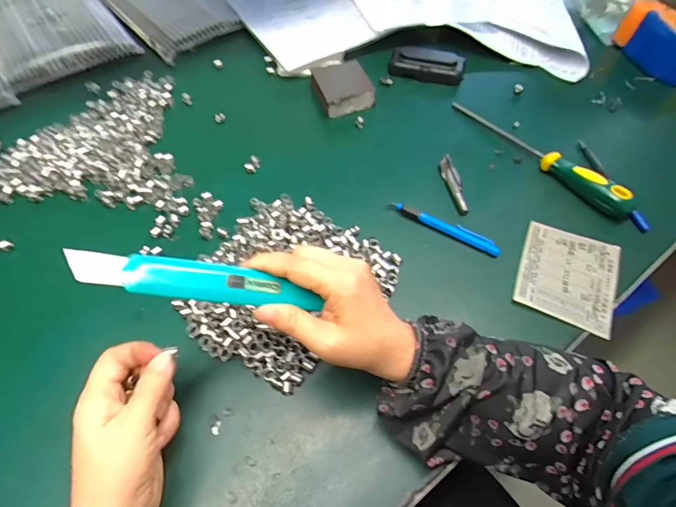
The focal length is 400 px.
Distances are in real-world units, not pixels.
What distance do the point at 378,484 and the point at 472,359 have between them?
4.72 inches

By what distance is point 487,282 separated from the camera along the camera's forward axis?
39.7cm

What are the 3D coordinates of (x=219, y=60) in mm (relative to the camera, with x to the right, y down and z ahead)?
(-177, -289, 595)

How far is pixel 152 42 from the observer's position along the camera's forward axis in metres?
0.609

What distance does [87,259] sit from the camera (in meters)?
0.229

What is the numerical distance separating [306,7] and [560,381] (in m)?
0.684

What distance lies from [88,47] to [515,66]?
0.640 m

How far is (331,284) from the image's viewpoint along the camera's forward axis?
0.257 metres

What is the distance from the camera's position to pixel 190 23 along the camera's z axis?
628mm

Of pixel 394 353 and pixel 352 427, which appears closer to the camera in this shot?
pixel 394 353

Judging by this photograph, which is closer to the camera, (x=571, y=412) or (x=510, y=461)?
(x=571, y=412)

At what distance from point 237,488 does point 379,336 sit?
6.37 inches

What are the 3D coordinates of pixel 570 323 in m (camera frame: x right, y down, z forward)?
(0.218, 0.066, 0.372)

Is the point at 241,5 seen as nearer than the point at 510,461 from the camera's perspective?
No

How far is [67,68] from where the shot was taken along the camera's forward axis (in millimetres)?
572

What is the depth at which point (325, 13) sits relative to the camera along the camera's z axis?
26.02 inches

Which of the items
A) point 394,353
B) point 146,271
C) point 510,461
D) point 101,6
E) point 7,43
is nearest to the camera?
point 146,271

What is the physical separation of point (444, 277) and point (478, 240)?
0.175 feet

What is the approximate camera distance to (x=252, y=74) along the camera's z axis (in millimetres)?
592

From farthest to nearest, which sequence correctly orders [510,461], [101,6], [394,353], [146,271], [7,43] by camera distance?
[101,6] → [7,43] → [510,461] → [394,353] → [146,271]

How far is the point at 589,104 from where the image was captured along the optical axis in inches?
22.82

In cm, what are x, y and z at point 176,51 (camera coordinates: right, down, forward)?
(-24.6, -30.8, 60.5)

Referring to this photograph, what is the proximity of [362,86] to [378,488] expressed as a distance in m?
0.466
